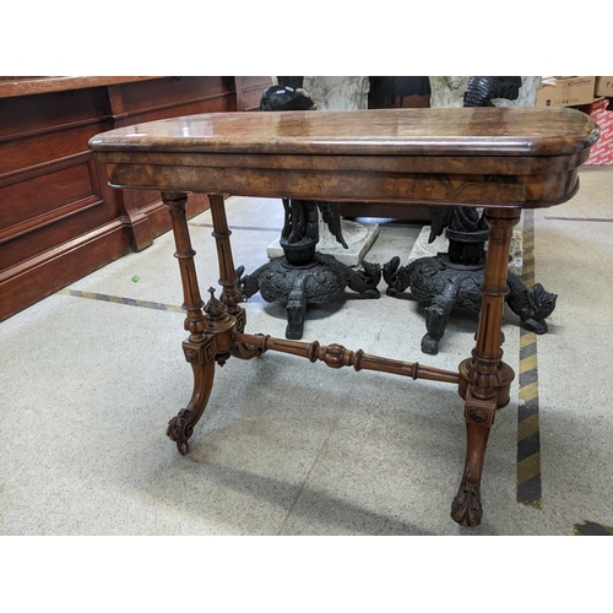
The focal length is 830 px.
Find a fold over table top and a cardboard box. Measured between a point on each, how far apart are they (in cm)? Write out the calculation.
Fold over table top: pixel (358, 155), depth ≈ 138.0 cm
Cardboard box: pixel (567, 92), depth ≈ 379.5 cm
Difference in the image plane ≈ 132.6 cm
Depth difference = 379.5 - 138.0 = 241.5 cm
Total distance = sqrt(difference in the image plane^2 + depth difference^2) = sqrt(132.6^2 + 241.5^2) = 275.5 cm
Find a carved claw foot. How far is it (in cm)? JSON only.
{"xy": [467, 505], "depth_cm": 155.8}
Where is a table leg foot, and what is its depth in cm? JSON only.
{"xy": [473, 460], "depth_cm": 160.7}
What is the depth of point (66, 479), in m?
1.745
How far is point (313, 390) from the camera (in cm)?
197.4
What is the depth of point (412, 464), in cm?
172.7
